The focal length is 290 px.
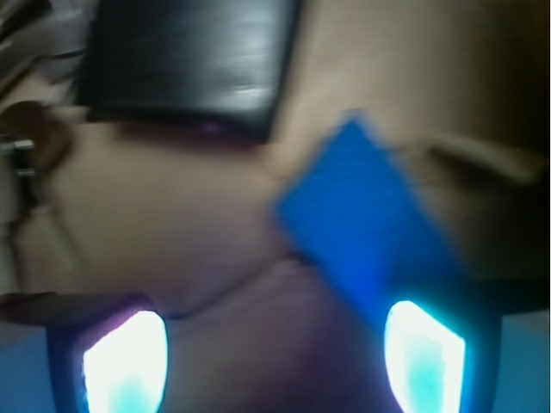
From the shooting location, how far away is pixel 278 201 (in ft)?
0.29

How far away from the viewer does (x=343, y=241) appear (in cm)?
8.7

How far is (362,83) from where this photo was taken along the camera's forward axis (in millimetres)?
84

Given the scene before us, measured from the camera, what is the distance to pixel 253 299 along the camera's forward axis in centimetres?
9.3

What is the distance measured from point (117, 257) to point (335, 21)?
10.0cm

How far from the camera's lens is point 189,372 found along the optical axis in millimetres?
96

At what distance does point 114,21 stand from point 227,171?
4.8 centimetres

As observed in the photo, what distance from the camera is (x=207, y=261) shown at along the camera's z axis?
92 mm

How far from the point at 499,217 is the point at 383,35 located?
2.74 inches

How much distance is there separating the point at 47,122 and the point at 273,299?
0.295 ft

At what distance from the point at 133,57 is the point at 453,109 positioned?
9.2 cm

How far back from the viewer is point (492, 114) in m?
0.08

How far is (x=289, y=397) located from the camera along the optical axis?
0.10 metres

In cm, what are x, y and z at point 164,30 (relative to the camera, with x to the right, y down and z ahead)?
(-2.3, -4.3, 6.5)

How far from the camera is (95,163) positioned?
87 mm

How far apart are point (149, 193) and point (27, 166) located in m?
0.04

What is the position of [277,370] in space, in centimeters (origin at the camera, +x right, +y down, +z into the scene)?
(0.5, 5.5, 9.6)

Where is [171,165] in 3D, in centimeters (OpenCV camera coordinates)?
(-2.8, -1.4, 8.8)
